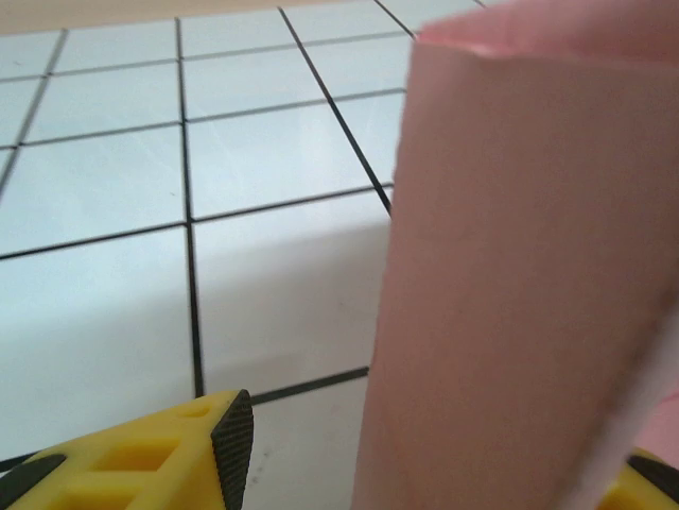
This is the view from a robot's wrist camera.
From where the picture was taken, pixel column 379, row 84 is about 12.1 in away.
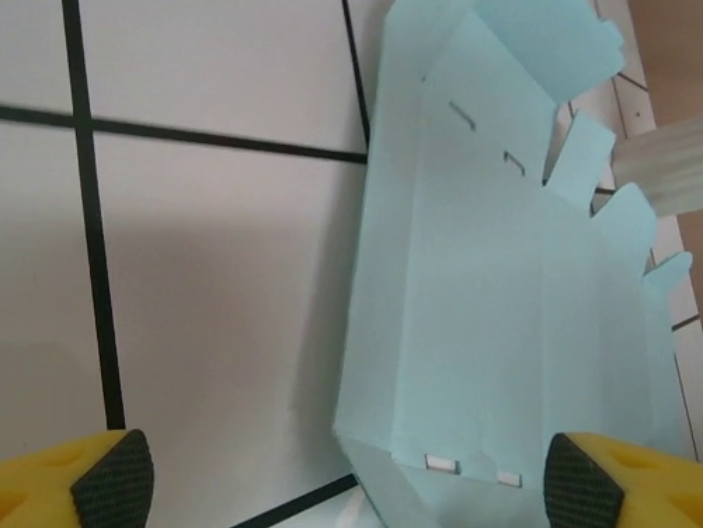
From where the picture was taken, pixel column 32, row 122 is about 4.6 in away.
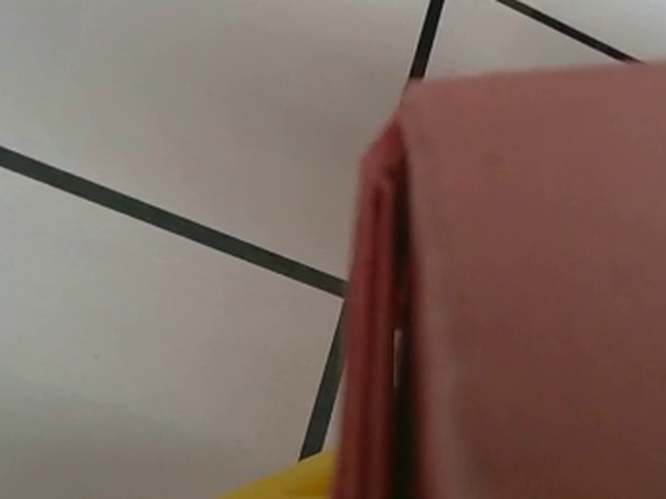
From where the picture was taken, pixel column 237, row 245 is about 6.3 in away.
